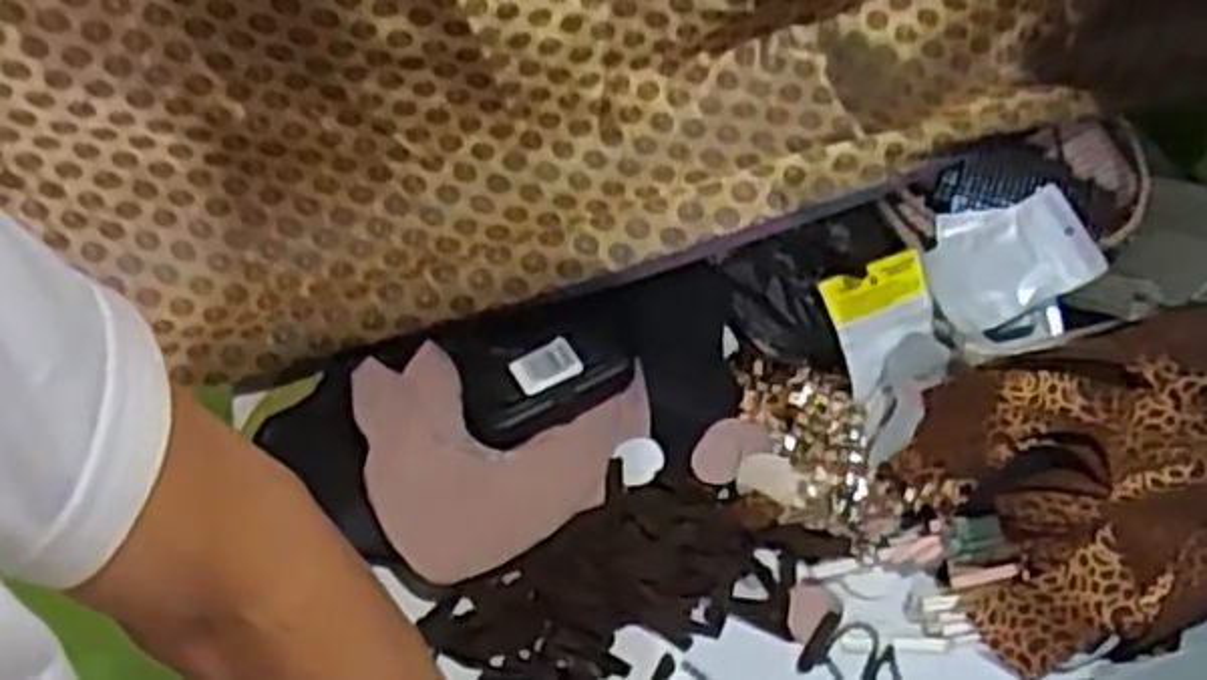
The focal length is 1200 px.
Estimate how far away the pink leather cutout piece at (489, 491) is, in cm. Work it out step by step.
Edges: (353, 417), (650, 419)
Real size ≈ 18.6 cm
Size in pixels = √((650 - 353)² + (419 - 417)²) = 297 px
Depth = focal length · real size / size in pixels = 1200 · 18.6 / 297 = 75.2 cm
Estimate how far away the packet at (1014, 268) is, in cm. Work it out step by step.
Edges: (929, 291), (1079, 216)
Real size ≈ 10.9 cm
Size in pixels = √((1079 - 929)² + (291 - 216)²) = 168 px
Depth = focal length · real size / size in pixels = 1200 · 10.9 / 168 = 77.9 cm
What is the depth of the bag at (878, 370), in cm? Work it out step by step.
Edges: (836, 275), (889, 457)
Real size ≈ 11.8 cm
Size in pixels = √((889 - 836)² + (457 - 275)²) = 190 px
Depth = focal length · real size / size in pixels = 1200 · 11.8 / 190 = 74.5 cm
